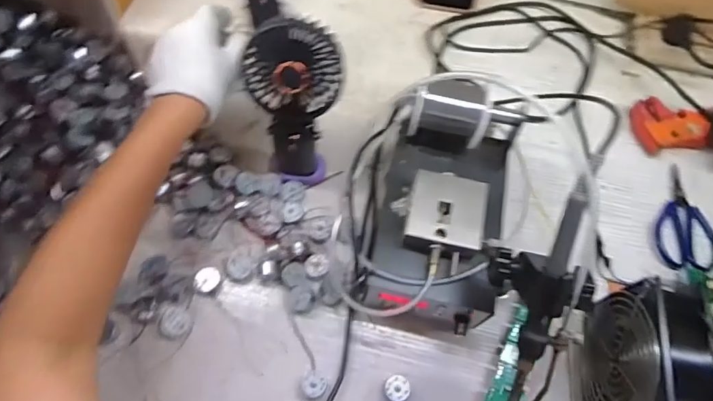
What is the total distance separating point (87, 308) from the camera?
13.20 inches

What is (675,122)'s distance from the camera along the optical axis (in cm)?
56.6

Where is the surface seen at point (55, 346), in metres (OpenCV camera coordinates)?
(-0.198, 0.096, 0.313)

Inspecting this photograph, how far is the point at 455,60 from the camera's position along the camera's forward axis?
2.004 feet

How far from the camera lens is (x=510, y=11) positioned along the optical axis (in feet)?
2.11

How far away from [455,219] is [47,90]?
416 millimetres

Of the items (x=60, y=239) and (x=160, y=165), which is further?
(x=160, y=165)

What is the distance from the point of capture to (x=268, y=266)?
0.46 m

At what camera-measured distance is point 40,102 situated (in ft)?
1.58

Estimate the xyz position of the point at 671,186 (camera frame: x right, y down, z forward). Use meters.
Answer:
(0.355, -0.016, 0.552)

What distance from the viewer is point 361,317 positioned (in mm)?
466

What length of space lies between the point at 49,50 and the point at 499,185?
48.8 centimetres

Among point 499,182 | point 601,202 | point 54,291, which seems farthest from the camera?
point 601,202

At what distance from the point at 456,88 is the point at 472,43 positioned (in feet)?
0.77

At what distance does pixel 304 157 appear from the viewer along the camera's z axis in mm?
490

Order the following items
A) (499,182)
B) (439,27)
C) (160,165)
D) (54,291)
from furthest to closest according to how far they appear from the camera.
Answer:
(439,27), (499,182), (160,165), (54,291)

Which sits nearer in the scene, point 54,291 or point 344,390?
point 54,291

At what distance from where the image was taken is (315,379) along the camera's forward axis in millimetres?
430

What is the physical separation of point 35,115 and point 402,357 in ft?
1.43

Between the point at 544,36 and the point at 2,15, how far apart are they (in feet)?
2.06

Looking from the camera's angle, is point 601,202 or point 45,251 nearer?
point 45,251

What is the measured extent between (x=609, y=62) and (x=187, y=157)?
524mm

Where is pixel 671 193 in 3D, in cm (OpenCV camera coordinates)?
(35.3, -0.8, 54.8)
